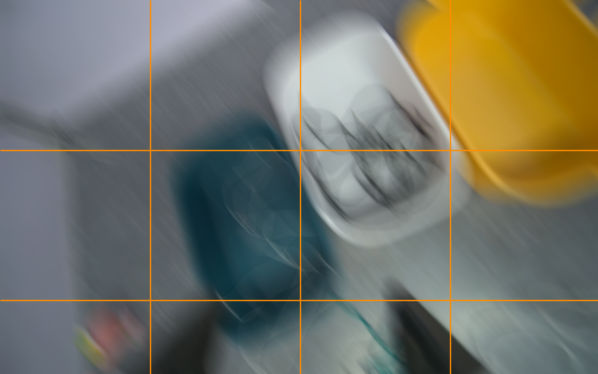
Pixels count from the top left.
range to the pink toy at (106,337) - 291 mm
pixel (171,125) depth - 398 mm
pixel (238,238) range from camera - 321 mm
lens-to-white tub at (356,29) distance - 280 mm
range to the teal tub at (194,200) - 308 mm
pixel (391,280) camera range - 271 mm
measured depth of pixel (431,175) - 262 mm
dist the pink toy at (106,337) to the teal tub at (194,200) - 209 mm
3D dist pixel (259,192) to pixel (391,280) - 217 mm
